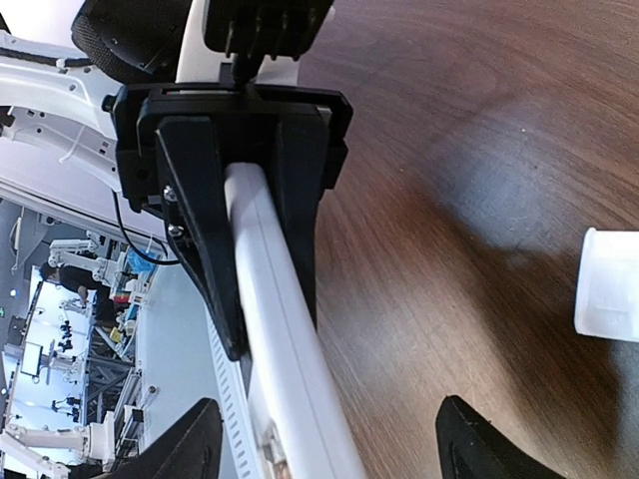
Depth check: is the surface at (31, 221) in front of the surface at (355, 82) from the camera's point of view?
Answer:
No.
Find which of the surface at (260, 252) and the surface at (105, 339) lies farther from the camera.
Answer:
The surface at (105, 339).
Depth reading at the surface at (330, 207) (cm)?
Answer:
29.9 centimeters.
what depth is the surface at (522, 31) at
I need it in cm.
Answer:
18.6 centimeters.
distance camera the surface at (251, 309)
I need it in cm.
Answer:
8.2 centimeters.
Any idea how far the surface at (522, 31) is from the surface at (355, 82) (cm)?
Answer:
18.6 centimeters.
